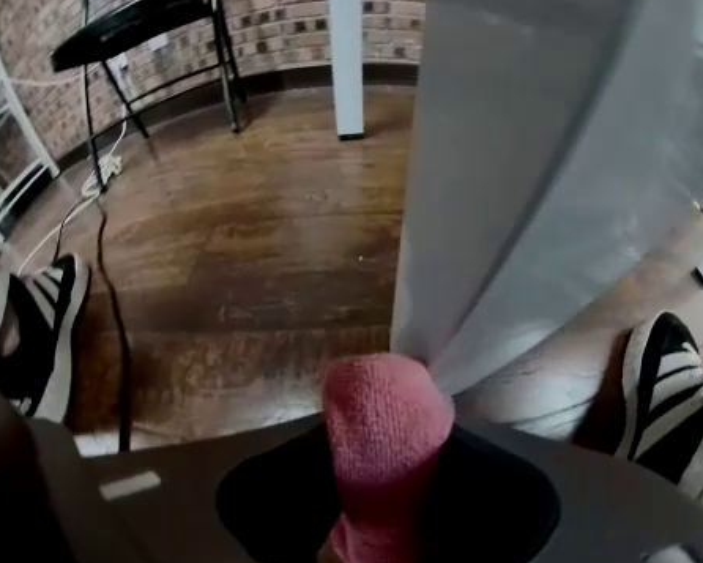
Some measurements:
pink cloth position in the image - 383,443
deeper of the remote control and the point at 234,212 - remote control not found
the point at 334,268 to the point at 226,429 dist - 17.8cm
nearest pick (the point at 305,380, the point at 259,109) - the point at 305,380
